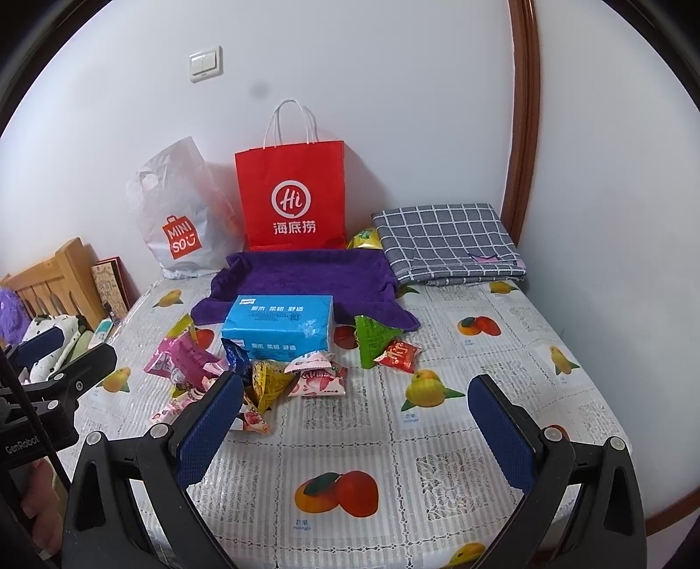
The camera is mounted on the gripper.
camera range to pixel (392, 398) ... 31.9 cm
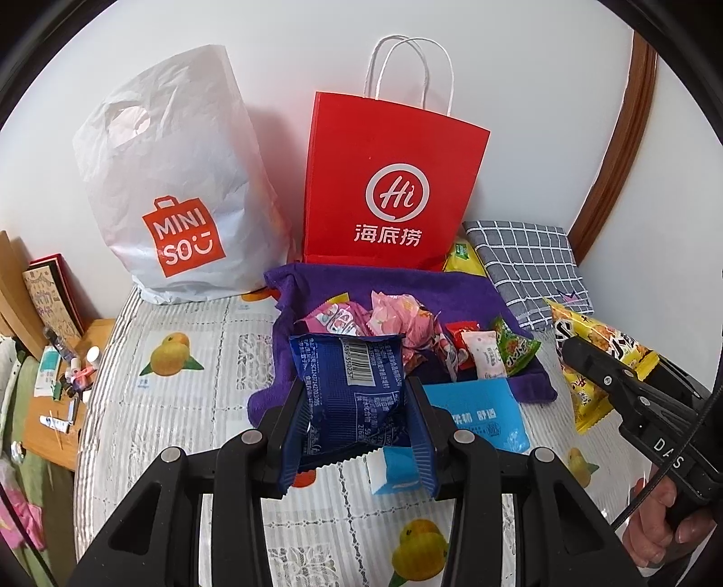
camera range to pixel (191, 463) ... 6.5 cm
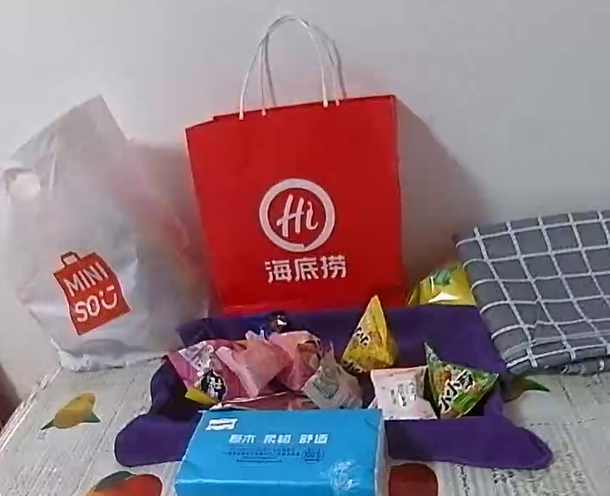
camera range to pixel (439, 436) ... 38.1 cm
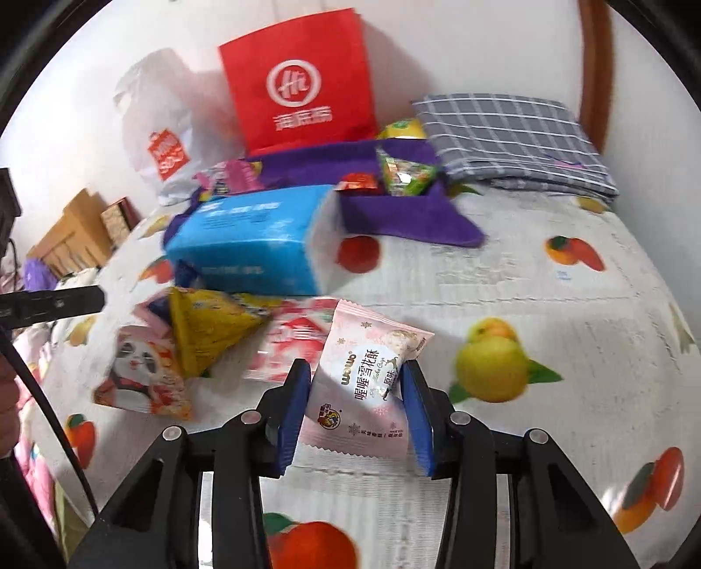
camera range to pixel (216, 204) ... 23.9 cm
